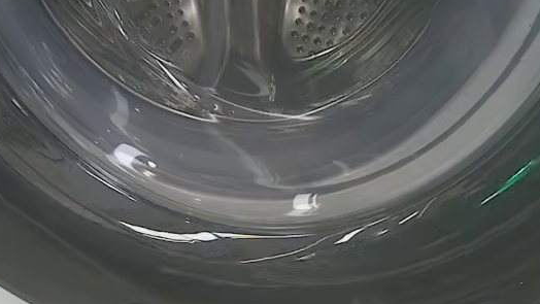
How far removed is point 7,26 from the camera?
28.7 cm

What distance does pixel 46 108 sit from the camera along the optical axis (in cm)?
30.4

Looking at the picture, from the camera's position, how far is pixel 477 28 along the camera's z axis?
30.2cm

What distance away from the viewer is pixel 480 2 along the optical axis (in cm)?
29.8
